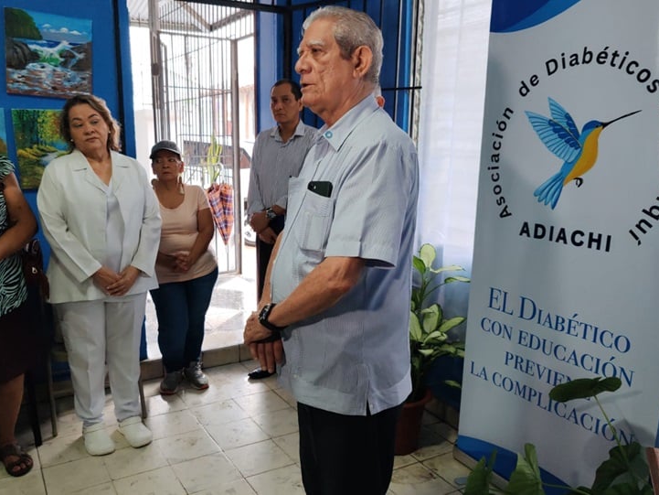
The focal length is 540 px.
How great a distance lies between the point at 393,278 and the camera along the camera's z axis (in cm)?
134

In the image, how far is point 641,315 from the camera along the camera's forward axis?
1.61 metres

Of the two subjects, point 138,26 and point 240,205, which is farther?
point 240,205

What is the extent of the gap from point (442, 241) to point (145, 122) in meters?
3.49

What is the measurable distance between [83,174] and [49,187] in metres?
0.15

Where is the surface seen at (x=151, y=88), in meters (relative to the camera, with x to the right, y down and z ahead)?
(-1.31, -1.17, 3.92)

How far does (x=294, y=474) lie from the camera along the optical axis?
2298 millimetres

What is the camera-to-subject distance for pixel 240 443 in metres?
2.53

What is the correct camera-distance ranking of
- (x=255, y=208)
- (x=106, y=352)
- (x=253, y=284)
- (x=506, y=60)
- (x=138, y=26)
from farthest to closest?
(x=253, y=284)
(x=138, y=26)
(x=255, y=208)
(x=106, y=352)
(x=506, y=60)

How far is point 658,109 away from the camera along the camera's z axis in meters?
1.53

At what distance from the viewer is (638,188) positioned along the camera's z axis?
159cm

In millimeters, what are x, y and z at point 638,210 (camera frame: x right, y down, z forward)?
(891, -106, 1597)

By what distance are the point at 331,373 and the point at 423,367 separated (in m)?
1.24

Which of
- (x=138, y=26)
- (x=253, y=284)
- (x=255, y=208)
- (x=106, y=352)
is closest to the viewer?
(x=106, y=352)

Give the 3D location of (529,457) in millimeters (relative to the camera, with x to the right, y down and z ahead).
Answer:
(579, 609, 1588)

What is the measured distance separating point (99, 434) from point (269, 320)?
1594 mm

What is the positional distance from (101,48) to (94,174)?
2.89ft

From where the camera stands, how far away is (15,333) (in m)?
2.24

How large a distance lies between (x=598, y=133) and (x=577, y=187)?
17 cm

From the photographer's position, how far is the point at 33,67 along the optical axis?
256cm

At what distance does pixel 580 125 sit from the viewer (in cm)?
171

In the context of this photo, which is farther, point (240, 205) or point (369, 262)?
point (240, 205)

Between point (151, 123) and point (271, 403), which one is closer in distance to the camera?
point (271, 403)
